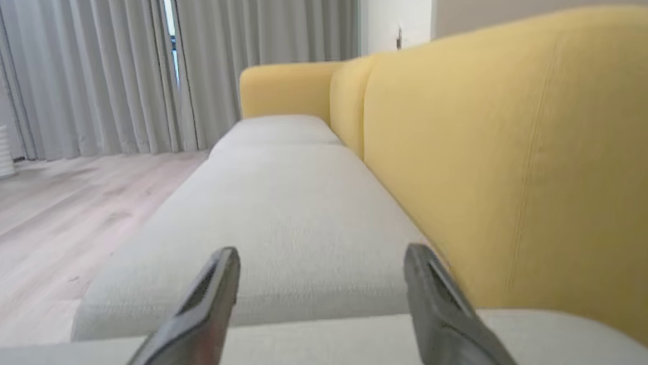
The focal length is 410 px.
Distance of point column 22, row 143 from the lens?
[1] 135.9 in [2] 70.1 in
[1] 135.9 in
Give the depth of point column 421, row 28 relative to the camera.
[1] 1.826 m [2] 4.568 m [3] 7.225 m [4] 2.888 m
[1] 1.826 m
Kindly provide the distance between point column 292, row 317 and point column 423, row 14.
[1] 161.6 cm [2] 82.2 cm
[1] 161.6 cm
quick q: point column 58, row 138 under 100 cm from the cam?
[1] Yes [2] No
[2] No
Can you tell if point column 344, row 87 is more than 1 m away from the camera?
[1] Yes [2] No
[1] Yes
